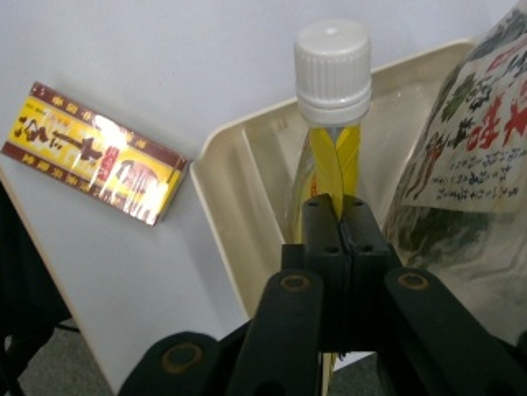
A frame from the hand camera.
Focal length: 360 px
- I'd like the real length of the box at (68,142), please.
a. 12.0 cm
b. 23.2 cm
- a.
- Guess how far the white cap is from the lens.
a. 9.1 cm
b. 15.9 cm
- a.
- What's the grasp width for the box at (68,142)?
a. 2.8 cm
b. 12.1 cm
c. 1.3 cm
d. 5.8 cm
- d.
